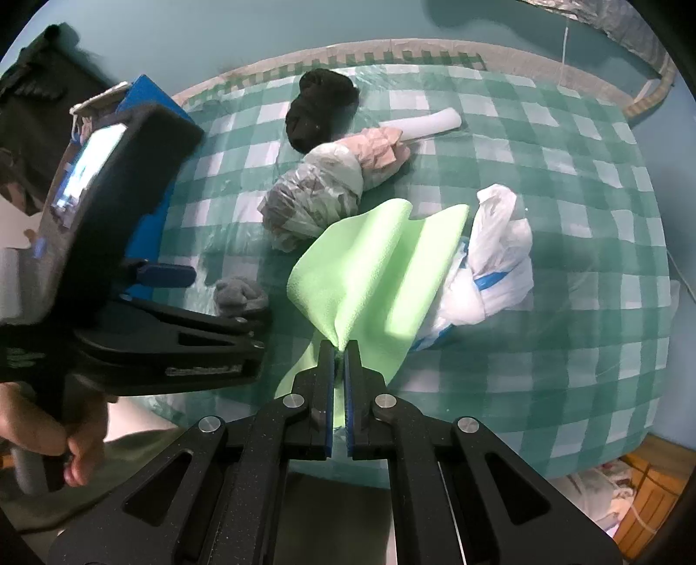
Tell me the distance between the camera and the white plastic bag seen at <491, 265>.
12.8 cm
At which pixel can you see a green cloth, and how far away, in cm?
<373, 278>, 13.0 cm
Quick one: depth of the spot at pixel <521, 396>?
14.4 cm
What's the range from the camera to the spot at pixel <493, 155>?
17.7 cm
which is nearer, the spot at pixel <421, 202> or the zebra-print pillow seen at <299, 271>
Not in this picture
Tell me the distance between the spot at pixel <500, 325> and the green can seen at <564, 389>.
Not in frame
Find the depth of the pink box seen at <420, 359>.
No pink box in this image
